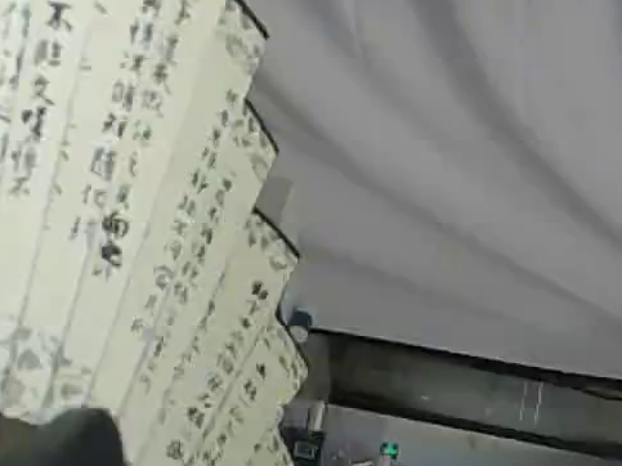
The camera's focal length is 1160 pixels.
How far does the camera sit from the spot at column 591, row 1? 151.0 cm
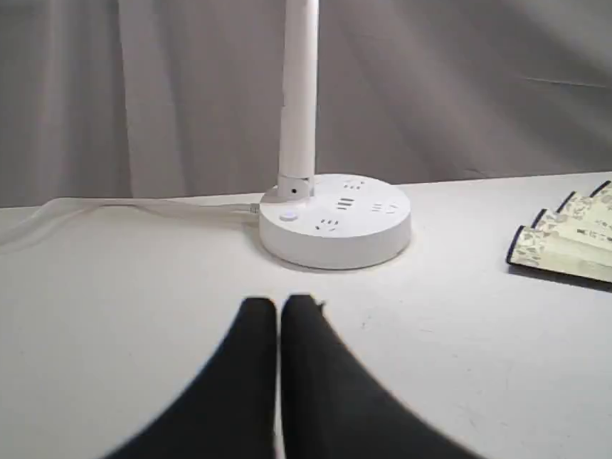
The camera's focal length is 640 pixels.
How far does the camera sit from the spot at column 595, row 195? 69.4 cm
